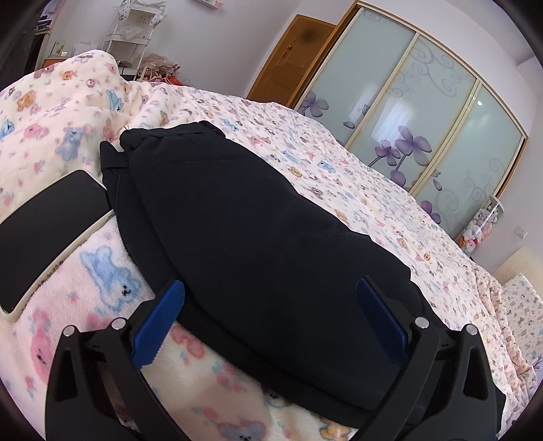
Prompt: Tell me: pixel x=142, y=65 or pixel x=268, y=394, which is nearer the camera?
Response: Pixel x=268, y=394 is nearer.

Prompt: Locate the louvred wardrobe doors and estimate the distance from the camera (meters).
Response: No louvred wardrobe doors in view, so I can't say.

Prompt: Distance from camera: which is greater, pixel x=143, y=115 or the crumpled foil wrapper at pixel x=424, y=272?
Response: This image doesn't seem to have a crumpled foil wrapper in it.

